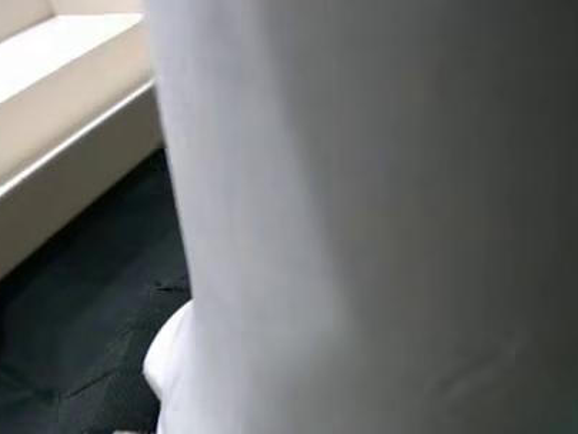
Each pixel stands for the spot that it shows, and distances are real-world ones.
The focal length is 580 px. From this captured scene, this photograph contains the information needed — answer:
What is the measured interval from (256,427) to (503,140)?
3.7cm

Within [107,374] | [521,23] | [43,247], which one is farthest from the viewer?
[43,247]

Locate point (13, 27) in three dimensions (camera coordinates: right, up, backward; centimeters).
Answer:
(-17.4, 12.0, -38.1)

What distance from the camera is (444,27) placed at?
0.036m

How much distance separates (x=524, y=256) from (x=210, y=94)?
0.031m

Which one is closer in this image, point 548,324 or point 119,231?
point 548,324

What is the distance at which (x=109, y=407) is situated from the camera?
0.068 m

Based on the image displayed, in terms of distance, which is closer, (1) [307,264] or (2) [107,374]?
(1) [307,264]

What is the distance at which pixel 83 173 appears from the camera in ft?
0.850

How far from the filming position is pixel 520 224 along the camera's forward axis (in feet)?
0.134

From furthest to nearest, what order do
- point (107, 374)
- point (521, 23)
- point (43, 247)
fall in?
1. point (43, 247)
2. point (107, 374)
3. point (521, 23)

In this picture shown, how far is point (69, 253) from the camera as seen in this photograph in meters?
0.253

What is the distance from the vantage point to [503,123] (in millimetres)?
38

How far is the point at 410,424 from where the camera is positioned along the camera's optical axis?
0.159 ft

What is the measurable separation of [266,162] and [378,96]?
0.51 inches

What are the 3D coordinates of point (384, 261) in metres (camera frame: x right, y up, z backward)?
(0.007, -0.003, -0.044)

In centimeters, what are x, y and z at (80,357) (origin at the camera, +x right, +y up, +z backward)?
(-7.6, -5.1, -21.8)

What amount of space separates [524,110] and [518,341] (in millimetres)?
19

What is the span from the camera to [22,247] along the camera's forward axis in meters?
0.240

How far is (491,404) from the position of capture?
4.7cm

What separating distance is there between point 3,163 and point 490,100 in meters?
0.271
